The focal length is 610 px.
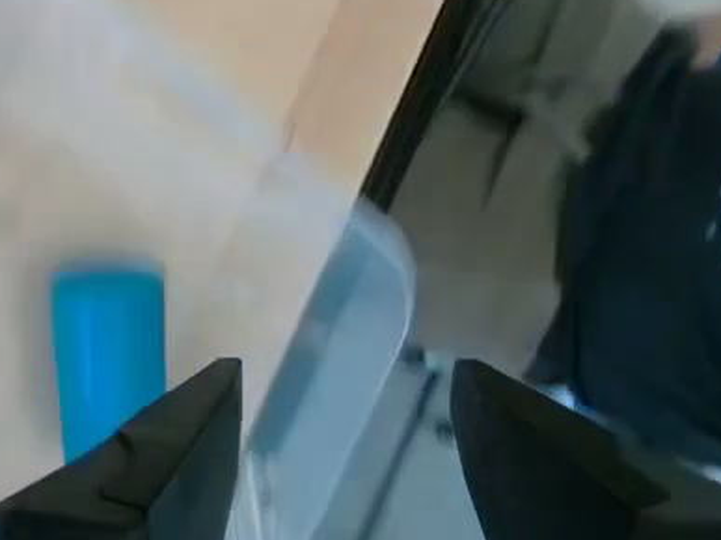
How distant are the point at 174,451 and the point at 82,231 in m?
0.14

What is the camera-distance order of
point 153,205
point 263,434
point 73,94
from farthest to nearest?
1. point 263,434
2. point 153,205
3. point 73,94

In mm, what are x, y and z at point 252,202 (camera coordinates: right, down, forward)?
(-42, -26, 232)

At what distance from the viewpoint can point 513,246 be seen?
0.57 m

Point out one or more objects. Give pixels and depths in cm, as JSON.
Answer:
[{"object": "blue block", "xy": [108, 351], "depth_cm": 17.8}]

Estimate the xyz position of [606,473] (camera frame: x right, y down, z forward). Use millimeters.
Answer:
(27, 23, 69)

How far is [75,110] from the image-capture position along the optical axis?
174 mm

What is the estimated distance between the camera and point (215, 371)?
0.10 m

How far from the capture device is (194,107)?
203mm

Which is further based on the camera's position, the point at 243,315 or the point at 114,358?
the point at 243,315

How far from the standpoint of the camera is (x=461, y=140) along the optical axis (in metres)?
0.53

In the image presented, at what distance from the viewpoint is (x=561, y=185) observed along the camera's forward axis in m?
0.57

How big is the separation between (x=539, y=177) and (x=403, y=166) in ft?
1.03

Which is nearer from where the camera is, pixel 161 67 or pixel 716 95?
pixel 161 67

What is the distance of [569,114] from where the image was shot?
0.57 metres

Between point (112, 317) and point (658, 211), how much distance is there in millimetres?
479

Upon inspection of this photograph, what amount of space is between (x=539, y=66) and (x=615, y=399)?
1.029 ft

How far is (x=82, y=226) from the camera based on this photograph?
0.600ft
